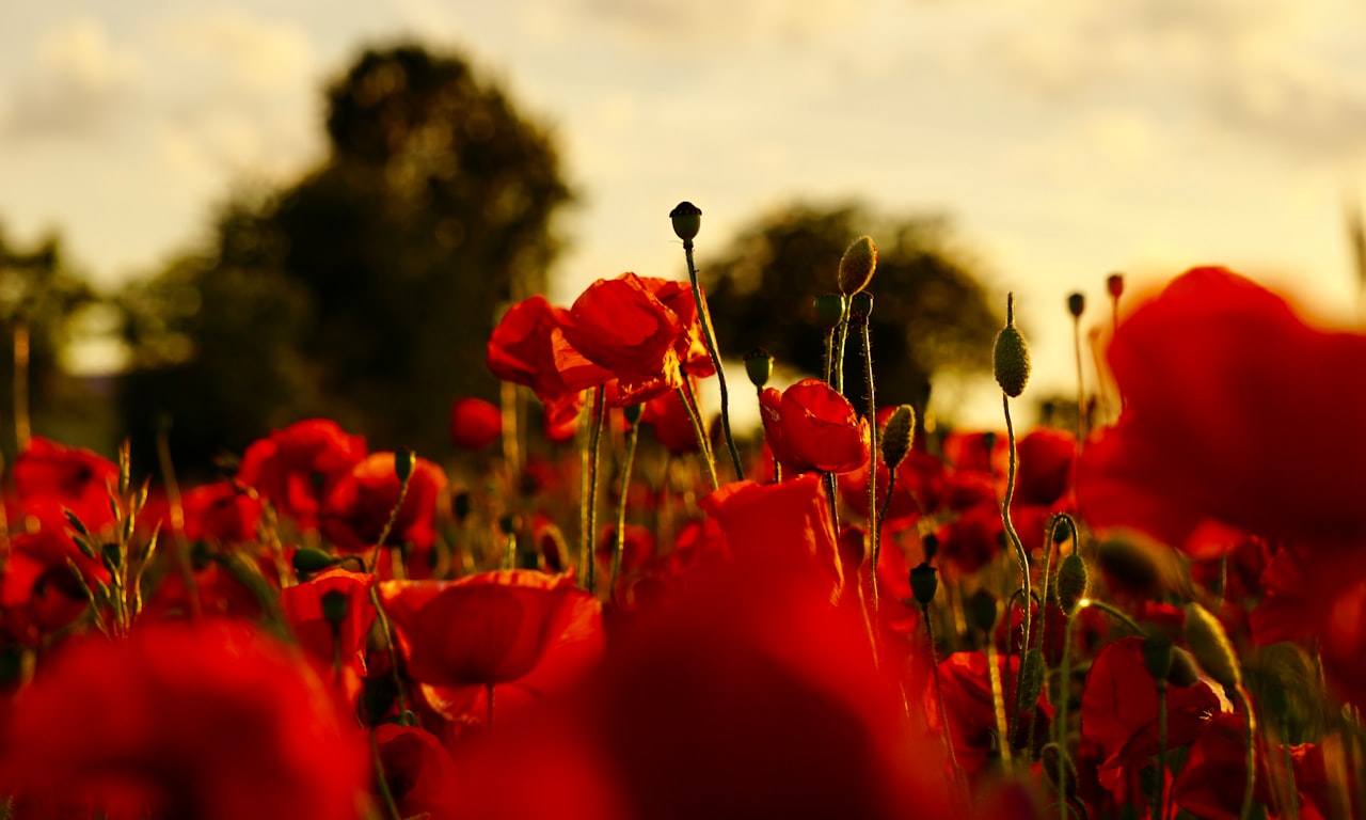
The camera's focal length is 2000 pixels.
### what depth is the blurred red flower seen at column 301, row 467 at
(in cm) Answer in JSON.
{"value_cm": 109.6}

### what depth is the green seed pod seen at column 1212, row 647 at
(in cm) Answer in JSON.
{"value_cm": 54.2}

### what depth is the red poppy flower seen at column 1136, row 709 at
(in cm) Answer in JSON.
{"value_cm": 67.9}

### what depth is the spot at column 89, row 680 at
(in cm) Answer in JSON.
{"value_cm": 43.8}

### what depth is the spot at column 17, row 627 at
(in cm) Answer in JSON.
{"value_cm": 103.8}

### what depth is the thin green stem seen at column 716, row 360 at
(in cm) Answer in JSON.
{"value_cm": 74.2}

